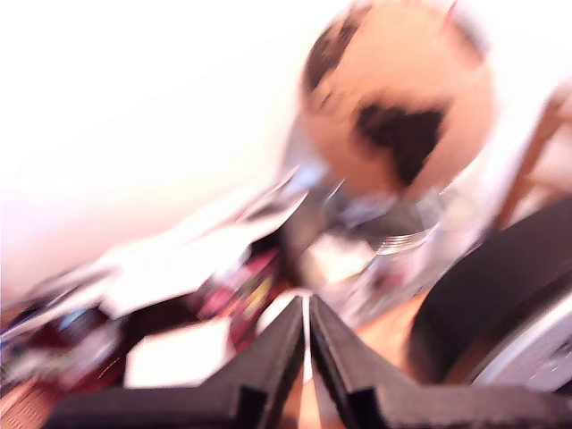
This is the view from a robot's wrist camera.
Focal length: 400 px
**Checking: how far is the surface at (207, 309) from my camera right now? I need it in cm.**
About 54.9 centimeters

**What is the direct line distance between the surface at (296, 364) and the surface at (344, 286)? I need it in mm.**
About 490 millimeters

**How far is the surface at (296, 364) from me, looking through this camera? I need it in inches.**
About 4.1 inches

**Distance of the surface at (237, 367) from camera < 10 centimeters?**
Yes

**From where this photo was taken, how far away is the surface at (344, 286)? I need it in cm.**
About 58.3 centimeters

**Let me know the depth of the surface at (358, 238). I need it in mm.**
About 635 millimeters

